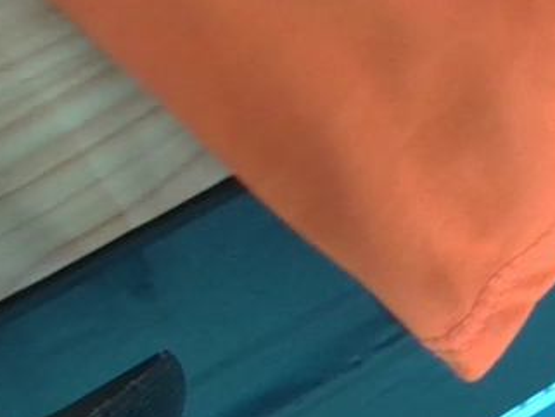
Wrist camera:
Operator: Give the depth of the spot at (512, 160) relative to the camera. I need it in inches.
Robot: 6.4 in
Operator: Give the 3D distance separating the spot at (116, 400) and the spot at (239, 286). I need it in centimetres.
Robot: 5.4 cm
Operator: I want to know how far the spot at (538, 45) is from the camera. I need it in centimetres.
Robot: 15.0 cm
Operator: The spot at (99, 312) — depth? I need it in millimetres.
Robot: 159 mm
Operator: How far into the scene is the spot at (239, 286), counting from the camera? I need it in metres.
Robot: 0.167 m
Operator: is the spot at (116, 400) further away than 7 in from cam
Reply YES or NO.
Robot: NO
